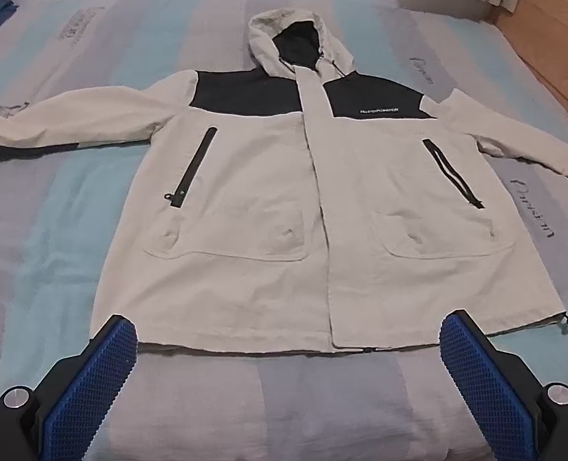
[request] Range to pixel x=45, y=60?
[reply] Pixel x=45, y=60 appears at a camera distance of 75.9 cm.
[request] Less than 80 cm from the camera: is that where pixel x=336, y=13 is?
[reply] no
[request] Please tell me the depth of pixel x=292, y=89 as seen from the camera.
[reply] The camera depth at pixel x=292, y=89 is 68.5 cm.
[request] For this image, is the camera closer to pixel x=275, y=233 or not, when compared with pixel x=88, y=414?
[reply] no
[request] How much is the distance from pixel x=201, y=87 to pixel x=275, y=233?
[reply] The Euclidean distance from pixel x=201, y=87 to pixel x=275, y=233 measures 38.3 cm.
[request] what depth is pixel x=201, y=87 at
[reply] Pixel x=201, y=87 appears at a camera distance of 66.3 cm.
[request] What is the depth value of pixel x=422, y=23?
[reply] Pixel x=422, y=23 lies at roughly 106.5 cm from the camera.
